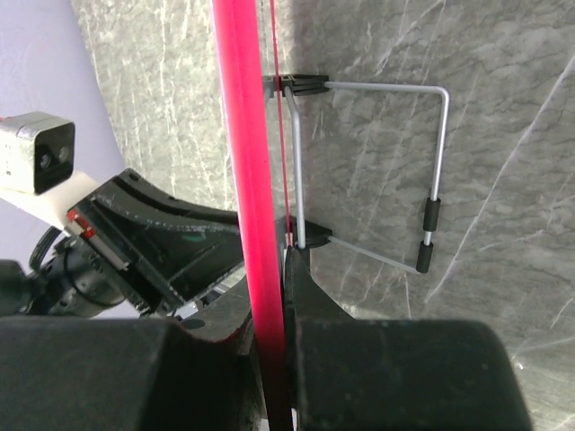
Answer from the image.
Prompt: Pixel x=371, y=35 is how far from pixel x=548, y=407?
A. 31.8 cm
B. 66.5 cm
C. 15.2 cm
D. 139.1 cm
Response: A

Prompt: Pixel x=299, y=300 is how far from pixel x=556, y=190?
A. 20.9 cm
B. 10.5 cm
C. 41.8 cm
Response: A

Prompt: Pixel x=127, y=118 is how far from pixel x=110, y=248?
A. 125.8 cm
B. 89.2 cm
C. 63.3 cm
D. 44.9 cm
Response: D

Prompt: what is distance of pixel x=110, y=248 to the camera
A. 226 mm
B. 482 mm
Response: A

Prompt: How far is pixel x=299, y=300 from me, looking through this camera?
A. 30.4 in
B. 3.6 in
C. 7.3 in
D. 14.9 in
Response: B

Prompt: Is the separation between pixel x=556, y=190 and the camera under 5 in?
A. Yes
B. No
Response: B

